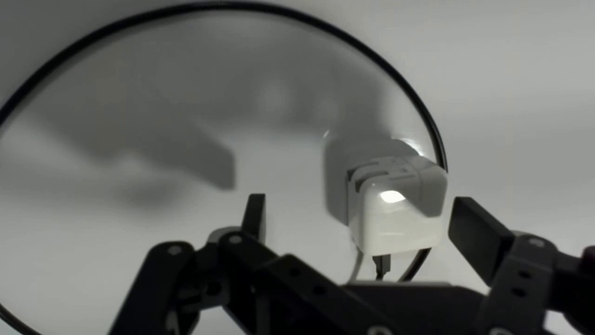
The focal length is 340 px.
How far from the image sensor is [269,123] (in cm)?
17.5

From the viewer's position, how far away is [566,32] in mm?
182

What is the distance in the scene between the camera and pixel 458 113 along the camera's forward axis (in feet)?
0.624

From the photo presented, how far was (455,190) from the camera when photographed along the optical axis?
209mm

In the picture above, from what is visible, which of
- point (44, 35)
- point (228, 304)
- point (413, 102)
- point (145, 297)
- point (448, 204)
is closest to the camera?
point (145, 297)

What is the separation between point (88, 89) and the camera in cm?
15.4

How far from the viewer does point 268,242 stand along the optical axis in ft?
0.661

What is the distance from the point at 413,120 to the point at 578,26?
0.099 meters

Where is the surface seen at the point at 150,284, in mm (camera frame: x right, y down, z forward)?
(-40, 31, 91)

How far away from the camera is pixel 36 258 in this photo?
17.9cm

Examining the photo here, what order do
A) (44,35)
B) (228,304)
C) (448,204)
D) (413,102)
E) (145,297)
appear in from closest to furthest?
(145,297)
(228,304)
(44,35)
(413,102)
(448,204)

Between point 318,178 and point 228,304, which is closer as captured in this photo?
point 228,304

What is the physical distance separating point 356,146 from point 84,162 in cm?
13.8

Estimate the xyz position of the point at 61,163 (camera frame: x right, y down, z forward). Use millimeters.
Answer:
(-114, -3, 164)

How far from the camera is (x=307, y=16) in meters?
0.158

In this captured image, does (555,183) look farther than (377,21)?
Yes

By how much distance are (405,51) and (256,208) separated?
109 millimetres

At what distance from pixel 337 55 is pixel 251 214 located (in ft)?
0.295

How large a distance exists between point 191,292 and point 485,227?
0.110 meters

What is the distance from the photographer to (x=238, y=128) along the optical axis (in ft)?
0.568

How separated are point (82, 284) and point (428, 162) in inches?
7.92

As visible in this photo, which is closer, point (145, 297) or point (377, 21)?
point (145, 297)

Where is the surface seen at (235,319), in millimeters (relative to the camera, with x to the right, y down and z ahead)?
(-20, 49, 111)
